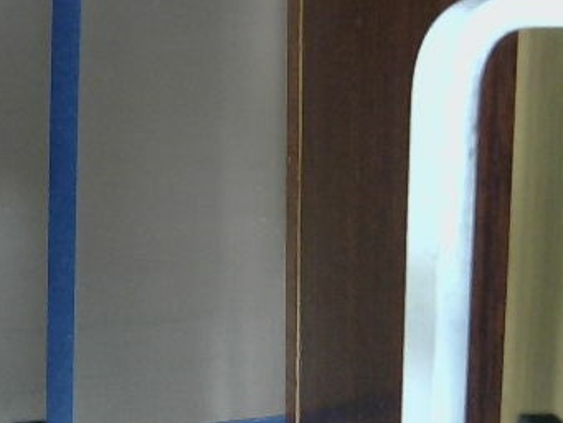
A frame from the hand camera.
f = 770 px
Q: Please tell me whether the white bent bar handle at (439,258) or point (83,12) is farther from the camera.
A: Point (83,12).
